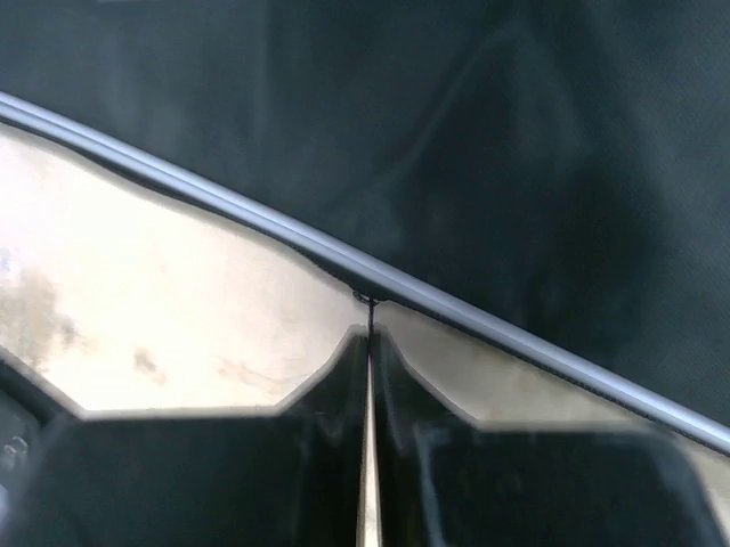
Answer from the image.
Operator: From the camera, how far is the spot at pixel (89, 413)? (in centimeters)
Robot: about 25.6 centimeters
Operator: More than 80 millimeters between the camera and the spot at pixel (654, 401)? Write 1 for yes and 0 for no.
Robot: 1
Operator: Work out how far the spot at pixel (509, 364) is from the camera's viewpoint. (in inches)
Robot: about 5.7 inches
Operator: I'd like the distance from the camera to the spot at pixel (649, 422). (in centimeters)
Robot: about 13.2 centimeters
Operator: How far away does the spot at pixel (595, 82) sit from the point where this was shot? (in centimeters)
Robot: about 10.9 centimeters
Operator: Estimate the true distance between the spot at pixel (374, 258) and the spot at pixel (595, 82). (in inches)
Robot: about 2.9 inches
